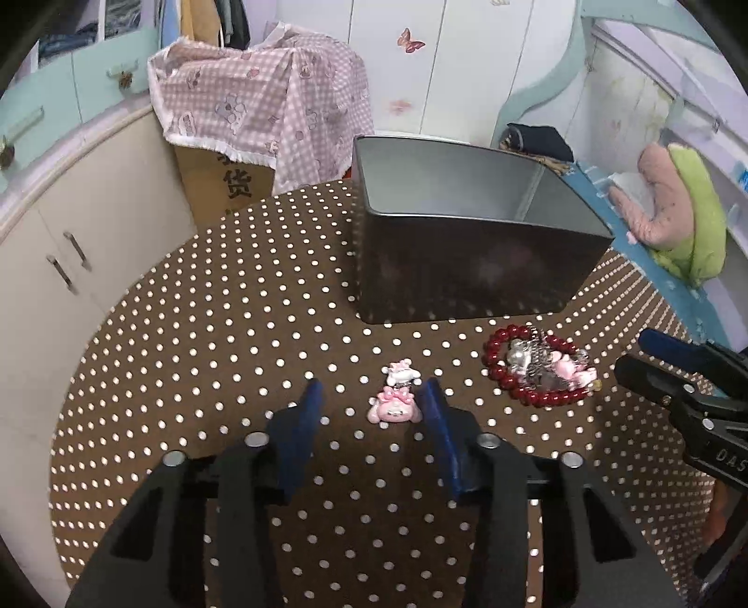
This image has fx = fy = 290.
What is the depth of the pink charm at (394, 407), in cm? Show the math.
Physical span ≈ 1.5 cm
Opposite edges: (394, 388), (394, 422)
Span in the image = 422 − 388 = 34 px
Depth = focal length × physical span ÷ span in the image = 290 × 1.5 ÷ 34 = 12.8 cm
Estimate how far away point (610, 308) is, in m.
0.18
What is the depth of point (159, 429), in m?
0.11
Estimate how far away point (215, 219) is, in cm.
87.5
